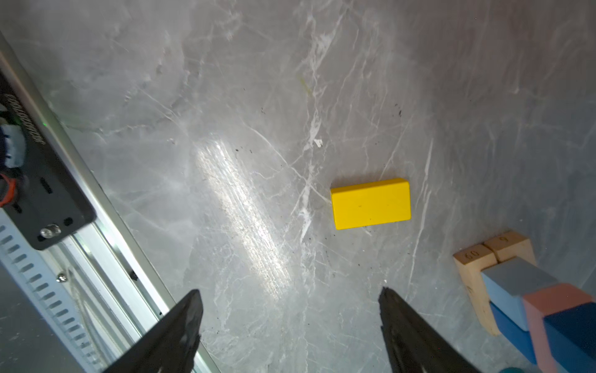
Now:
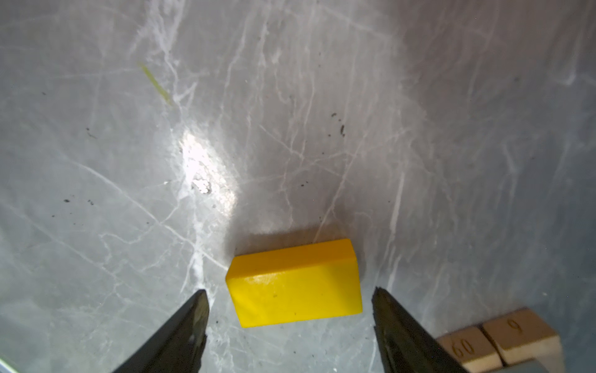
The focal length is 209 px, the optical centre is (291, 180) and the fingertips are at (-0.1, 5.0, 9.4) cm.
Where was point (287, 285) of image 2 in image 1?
[368, 198]
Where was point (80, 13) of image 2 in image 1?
[275, 52]
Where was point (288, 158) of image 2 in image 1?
[369, 127]
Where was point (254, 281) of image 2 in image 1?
[348, 195]
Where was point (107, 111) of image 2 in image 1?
[275, 99]
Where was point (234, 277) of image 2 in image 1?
[336, 193]
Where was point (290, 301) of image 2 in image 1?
[368, 209]
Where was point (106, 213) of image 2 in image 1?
[258, 158]
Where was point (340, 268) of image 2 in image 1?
[400, 188]
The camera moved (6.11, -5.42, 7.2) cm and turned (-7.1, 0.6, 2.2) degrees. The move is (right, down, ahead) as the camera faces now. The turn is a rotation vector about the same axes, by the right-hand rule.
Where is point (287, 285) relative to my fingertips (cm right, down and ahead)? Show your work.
In image 1: (368, 198)
Lens distortion: small
With the camera's turn undone = (368, 198) rotated by (7.1, -0.6, -2.2) degrees = (365, 169)
Parallax in y = 169 - 285 = -116 px
Pixels from centre = 169 - 180 = -11 px
Depth = (focal length × move down - pixels from centre × move ahead) / parallax = (209 × (-5.42) - (-11) × 7.2) / (-116) = (-1132.78 - (-79.2)) / (-116) = -1053.58 / (-116) = 9.1 cm
Right of the camera ≈ -0.2 cm
Down from the camera ≈ 4.2 cm
From the fingertips = (right, down, depth) - fingertips = (-0.2, 4.2, 9.1) - (-0.1, 5.0, 9.4) = (-0.1, -0.8, -0.3) cm
Between the fingers? yes
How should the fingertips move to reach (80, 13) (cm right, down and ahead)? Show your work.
In image 1: (275, 52)
Lens distortion: small
With the camera's turn undone = (275, 52) rotated by (7.1, -0.6, -2.2) degrees = (265, 14)
Parallax in x = 265 - 80 = 185 px
Pixels from centre = 265 - 291 = -26 px
Depth = (focal length × move right - pixels from centre × move ahead) / parallax = (209 × 6.11 - (-26) × 7.2) / 185 = (1276.99 - (-187.2)) / 185 = 1464.19 / 185 = 7.9 cm
Right of the camera ≈ -7.9 cm
Down from the camera ≈ -6.0 cm
From the fingertips = (right, down, depth) - fingertips = (-7.9, -6.0, 7.9) - (-0.1, 5.0, 9.4) = (-7.8, -11.0, -1.5) cm
Between the fingers? no
